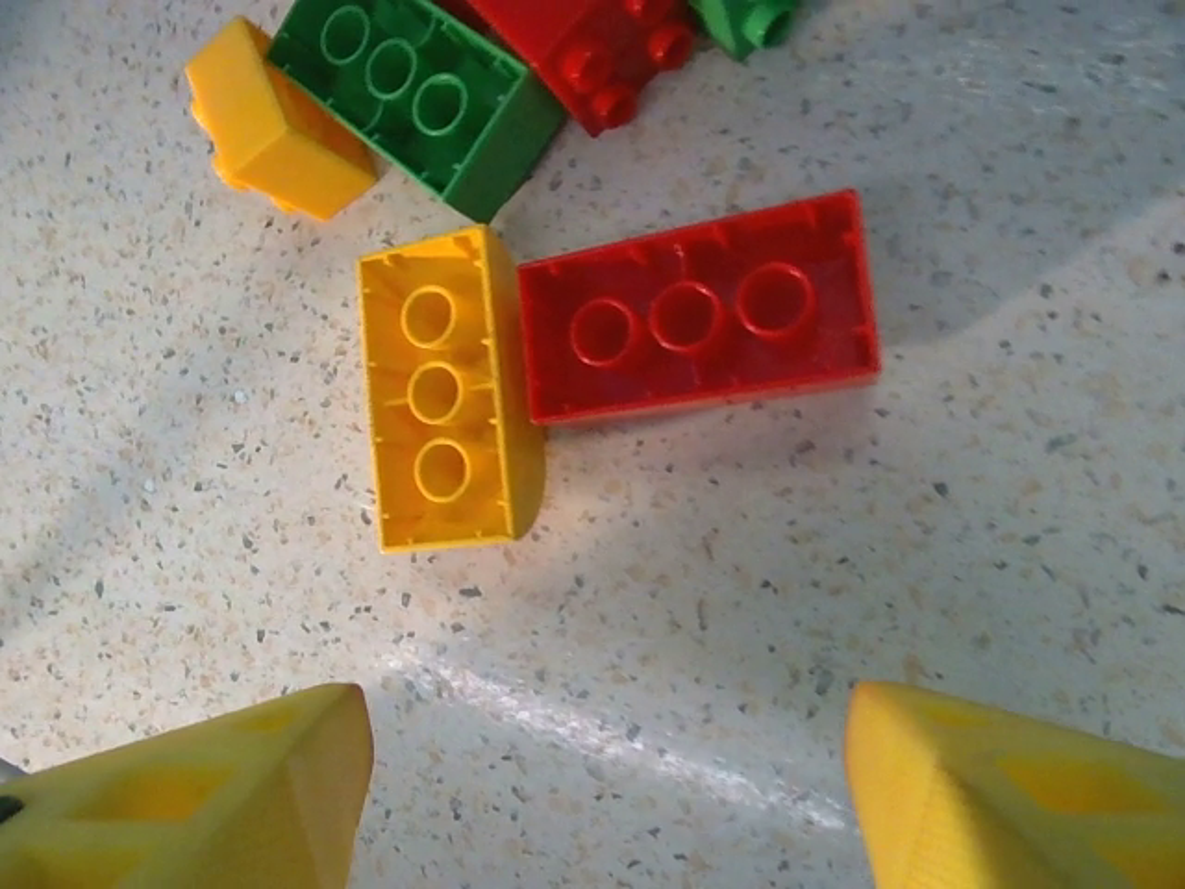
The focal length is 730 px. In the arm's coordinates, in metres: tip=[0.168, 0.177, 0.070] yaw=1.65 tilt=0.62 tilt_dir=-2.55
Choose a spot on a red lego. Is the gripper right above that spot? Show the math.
Red lego: pixel (697, 315)
Spot straight below the gripper: (704, 637)
Error right in the picture ≈ 0.005 m
Error up in the picture ≈ 0.063 m
Picture right, in the arm's axes = (cos(yaw), sin(yaw)) = (cos(1.65), sin(1.65)) = (-0.079, 0.997)
Picture up, in the arm's axes = (-sin(yaw), cos(yaw)) = (-0.997, -0.079)
Move = error right * picture right + error up * picture up = 0.005 * (-0.079, 0.997) + 0.063 * (-0.997, -0.079) = (-0.063, 0.000) m
Goal = tip + move = (0.168, 0.177) + (-0.063, 0.000) = (0.105, 0.177) m
Length of the move = sqrt((-0.063)^2 + 0.000^2) = 0.063 m
Lined up (within 0.02 m)? 0.063 >= 0.02, so no
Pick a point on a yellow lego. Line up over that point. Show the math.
Yellow lego: pixel (445, 391)
Spot straight below the gripper: (704, 637)
Error right in the picture ≈ -0.049 m
Error up in the picture ≈ 0.052 m
Picture right, in the arm's axes = (cos(yaw), sin(yaw)) = (cos(1.65), sin(1.65)) = (-0.079, 0.997)
Picture up, in the arm's axes = (-sin(yaw), cos(yaw)) = (-0.997, -0.079)
Move = error right * picture right + error up * picture up = -0.049 * (-0.079, 0.997) + 0.052 * (-0.997, -0.079) = (-0.048, -0.053) m
Goal = tip + move = (0.168, 0.177) + (-0.048, -0.053) = (0.120, 0.124) m
Length of the move = sqrt((-0.048)^2 + (-0.053)^2) = 0.072 m
Lined up already (within 0.02 m)? 0.072 >= 0.02, so no
